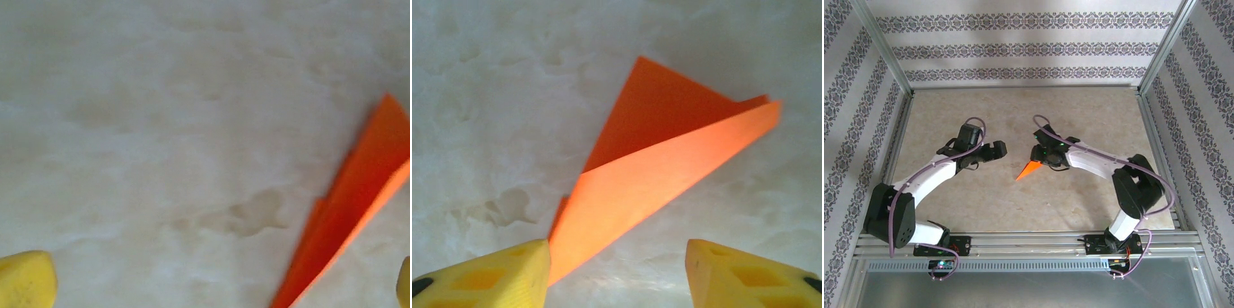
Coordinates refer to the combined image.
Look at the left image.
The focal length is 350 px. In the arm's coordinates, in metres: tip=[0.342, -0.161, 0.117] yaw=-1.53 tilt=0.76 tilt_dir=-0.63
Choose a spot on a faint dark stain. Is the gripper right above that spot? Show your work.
Faint dark stain: at (247, 212)
Spot straight below the gripper: (125, 228)
Error right in the picture ≈ 0.074 m
Error up in the picture ≈ 0.005 m
Picture right, in the arm's axes = (cos(yaw), sin(yaw)) = (cos(-1.53), sin(-1.53)) = (0.041, -0.999)
Picture up, in the arm's axes = (-sin(yaw), cos(yaw)) = (0.999, 0.041)
Move = error right × picture right + error up × picture up = 0.074 × (0.041, -0.999) + 0.005 × (0.999, 0.041) = (0.008, -0.074) m
Goal = tip + move = (0.342, -0.161) + (0.008, -0.074) = (0.350, -0.235) m
Length of the move = √(0.008² + (-0.074)²) = 0.074 m
Lined up (within 0.02 m)? 0.074 ≥ 0.02, so no
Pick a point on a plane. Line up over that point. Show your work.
Plane: at (351, 198)
Spot straight below the gripper: (125, 228)
Error right in the picture ≈ 0.158 m
Error up in the picture ≈ 0.013 m
Picture right, in the arm's axes = (cos(yaw), sin(yaw)) = (cos(-1.53), sin(-1.53)) = (0.041, -0.999)
Picture up, in the arm's axes = (-sin(yaw), cos(yaw)) = (0.999, 0.041)
Move = error right × picture right + error up × picture up = 0.158 × (0.041, -0.999) + 0.013 × (0.999, 0.041) = (0.019, -0.157) m
Goal = tip + move = (0.342, -0.161) + (0.019, -0.157) = (0.361, -0.318) m
Length of the move = √(0.019² + (-0.157)²) = 0.158 m
Lined up before the move (within 0.02 m)? 0.158 ≥ 0.02, so no
